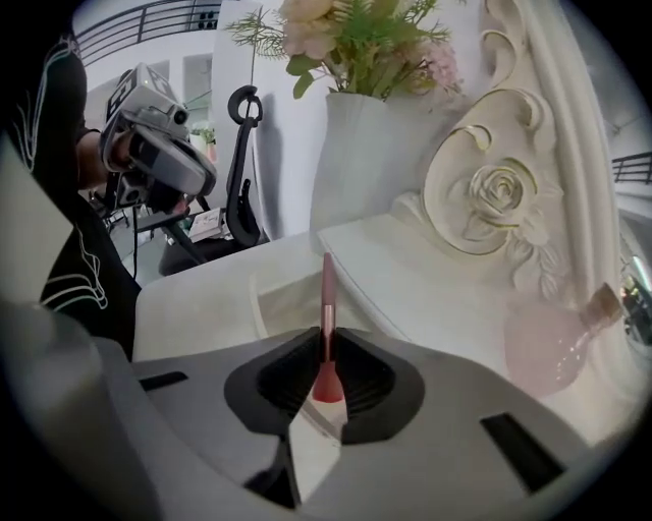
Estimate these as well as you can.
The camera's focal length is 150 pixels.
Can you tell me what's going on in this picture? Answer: A gripper is positioned at a pink makeup brush on a white vanity with an ornate frame, while a person holding a device stands off to the left.
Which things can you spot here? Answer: I can see a makeup brush, a vase of flowers, a pink bottle with a stopper, an ornate white frame, a gripper, a person holding a device and a black railing.
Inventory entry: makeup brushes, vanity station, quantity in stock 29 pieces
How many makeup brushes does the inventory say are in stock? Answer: The inventory lists 29 pieces in stock.
Would you say pixel [370, 155] or the point located at [273, 297] is farther from the camera? Answer: pixel [370, 155]
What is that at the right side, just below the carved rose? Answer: A pink bottle with a stopper
Is the camera closer to pixel [355, 198] than to pixel [245, 193]? Answer: yes
